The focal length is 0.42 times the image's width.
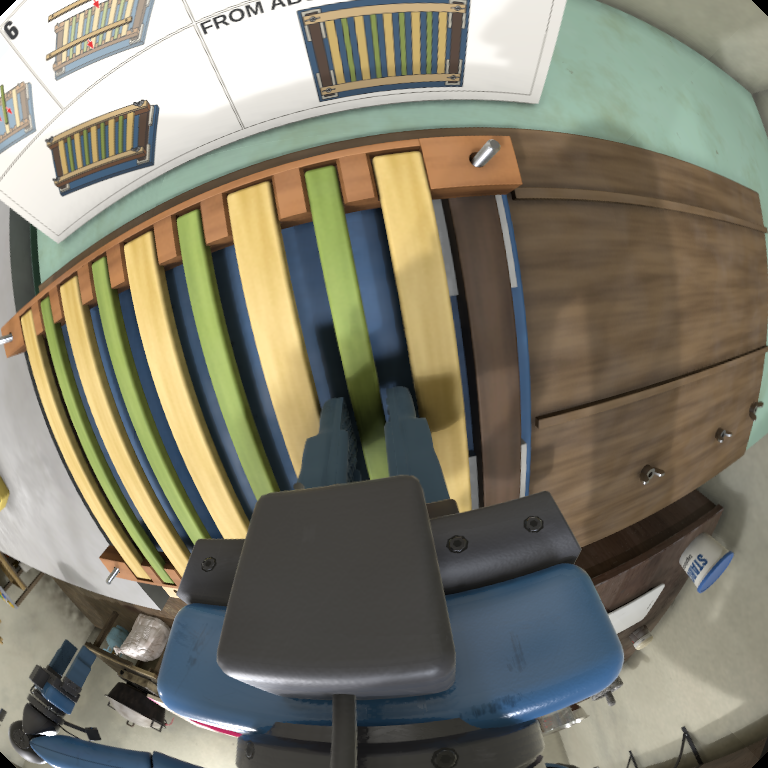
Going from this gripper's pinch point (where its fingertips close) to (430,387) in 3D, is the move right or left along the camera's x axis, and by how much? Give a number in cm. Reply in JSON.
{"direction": "right", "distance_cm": 2.8}

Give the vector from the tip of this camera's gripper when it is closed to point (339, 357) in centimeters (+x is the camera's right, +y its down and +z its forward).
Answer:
(-1.9, -3.1, 2.5)

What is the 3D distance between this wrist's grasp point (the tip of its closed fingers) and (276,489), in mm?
67

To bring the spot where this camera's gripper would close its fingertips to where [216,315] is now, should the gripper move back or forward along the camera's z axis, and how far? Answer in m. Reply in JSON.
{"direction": "back", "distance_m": 0.025}

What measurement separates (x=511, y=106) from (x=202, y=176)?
9.00 inches

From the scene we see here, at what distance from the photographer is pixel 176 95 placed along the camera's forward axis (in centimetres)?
10.6

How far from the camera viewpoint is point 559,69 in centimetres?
14.2

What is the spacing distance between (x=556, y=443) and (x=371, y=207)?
0.21 metres

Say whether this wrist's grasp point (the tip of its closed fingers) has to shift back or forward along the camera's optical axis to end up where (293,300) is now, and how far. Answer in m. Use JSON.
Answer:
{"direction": "back", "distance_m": 0.023}

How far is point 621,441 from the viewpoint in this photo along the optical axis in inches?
9.03

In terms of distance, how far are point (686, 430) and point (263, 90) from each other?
47.0 centimetres

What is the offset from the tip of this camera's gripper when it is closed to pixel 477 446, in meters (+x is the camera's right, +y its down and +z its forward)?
(0.064, 0.022, 0.031)

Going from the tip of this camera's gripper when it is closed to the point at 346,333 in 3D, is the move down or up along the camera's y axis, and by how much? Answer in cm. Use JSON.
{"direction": "up", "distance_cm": 3.8}

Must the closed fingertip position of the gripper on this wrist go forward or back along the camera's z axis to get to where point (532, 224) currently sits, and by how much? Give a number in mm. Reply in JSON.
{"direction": "forward", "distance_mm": 20}

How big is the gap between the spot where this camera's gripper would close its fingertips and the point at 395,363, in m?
0.04

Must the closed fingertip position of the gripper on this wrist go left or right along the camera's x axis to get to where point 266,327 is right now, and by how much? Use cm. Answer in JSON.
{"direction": "left", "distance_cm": 4.6}

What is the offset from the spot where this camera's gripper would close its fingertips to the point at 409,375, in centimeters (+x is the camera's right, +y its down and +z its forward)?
(2.2, -2.1, 3.0)

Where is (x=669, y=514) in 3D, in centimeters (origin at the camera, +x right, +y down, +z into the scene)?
(64.5, 29.5, 47.7)

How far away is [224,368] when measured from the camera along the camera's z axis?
0.14 metres

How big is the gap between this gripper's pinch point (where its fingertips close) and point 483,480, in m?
0.09
